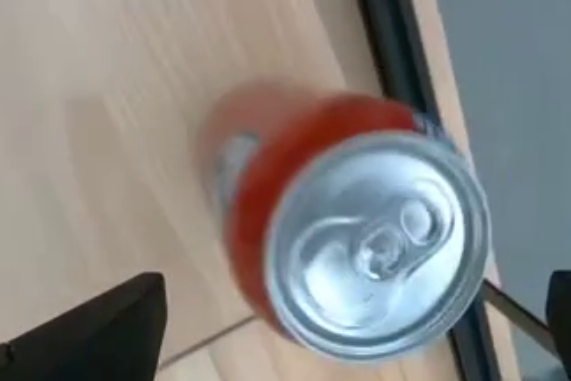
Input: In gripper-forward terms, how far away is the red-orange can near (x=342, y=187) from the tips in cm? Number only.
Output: 2
